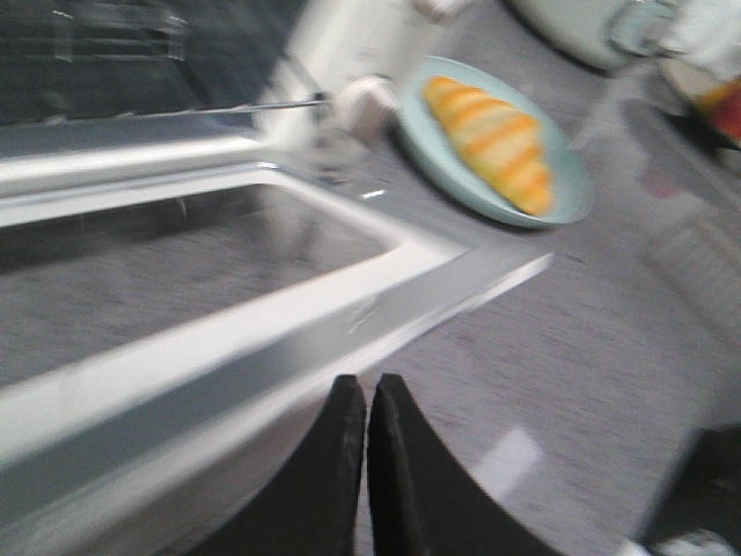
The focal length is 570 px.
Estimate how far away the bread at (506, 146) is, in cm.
46.9
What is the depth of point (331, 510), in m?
0.068
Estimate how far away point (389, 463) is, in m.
0.081
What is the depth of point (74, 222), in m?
0.266
